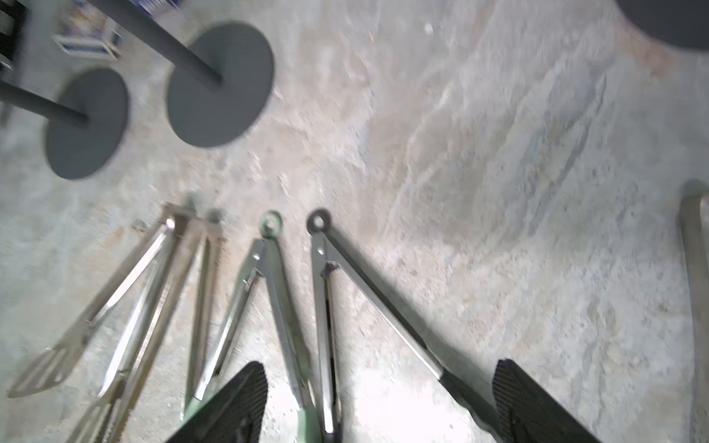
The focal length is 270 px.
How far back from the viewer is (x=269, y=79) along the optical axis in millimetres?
306

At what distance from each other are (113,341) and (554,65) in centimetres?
50.5

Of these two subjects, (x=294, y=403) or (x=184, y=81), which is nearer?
(x=294, y=403)

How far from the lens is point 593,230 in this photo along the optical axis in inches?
7.81

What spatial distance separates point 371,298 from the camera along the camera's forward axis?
22.6cm

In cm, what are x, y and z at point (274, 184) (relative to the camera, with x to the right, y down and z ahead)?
(-8.1, -3.5, 28.6)

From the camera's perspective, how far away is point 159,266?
30.8 cm

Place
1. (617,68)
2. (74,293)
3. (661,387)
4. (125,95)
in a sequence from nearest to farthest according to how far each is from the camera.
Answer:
(661,387) < (617,68) < (74,293) < (125,95)

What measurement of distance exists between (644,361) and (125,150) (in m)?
0.540

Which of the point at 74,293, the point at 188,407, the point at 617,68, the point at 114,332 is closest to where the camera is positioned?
the point at 617,68

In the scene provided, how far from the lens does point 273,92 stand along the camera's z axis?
305mm

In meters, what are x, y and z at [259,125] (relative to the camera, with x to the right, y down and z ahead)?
(-0.102, -0.097, 0.303)

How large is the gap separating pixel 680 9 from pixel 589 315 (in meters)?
0.243

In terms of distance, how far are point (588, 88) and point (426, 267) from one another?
195 millimetres

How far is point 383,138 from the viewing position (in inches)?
10.23

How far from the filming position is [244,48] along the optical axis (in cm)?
32.2

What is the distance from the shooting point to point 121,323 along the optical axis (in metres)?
0.312

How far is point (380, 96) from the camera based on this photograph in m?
0.268

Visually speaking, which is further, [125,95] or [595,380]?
[125,95]

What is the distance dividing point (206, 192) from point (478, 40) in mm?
311

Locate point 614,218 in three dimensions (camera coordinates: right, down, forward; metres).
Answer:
(0.201, -0.002, 0.196)

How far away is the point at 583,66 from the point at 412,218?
18.9 centimetres

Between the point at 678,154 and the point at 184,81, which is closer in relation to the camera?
the point at 678,154
